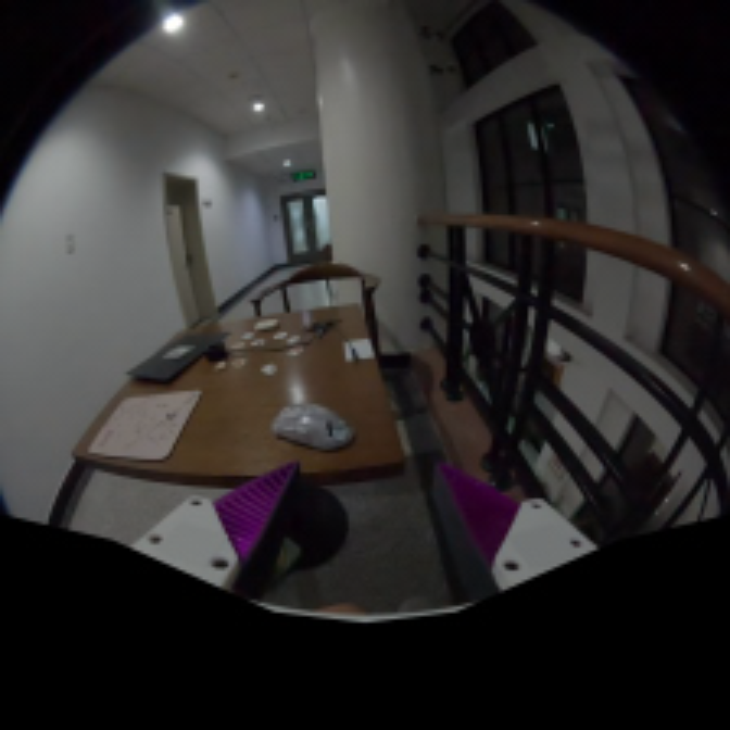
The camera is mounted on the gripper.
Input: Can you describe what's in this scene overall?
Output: A wooden table stands in a dim indoor corridor, with a pinkish mat, a dark flat object, a greyish computer mouse and a scatter of small pale pieces on it. A chair sits at the far side near a thick white column, and a black metal railing runs along the right by some dark windows. Two gripper jaws with purple pads show at the bottom.
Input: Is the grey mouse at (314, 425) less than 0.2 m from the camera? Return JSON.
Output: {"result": false}
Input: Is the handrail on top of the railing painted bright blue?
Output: No, it's brown
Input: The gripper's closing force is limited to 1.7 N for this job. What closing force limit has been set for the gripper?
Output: 1.7 N
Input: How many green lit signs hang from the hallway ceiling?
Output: Just one
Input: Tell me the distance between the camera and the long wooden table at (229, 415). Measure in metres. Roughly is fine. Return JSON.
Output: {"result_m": 0.5}
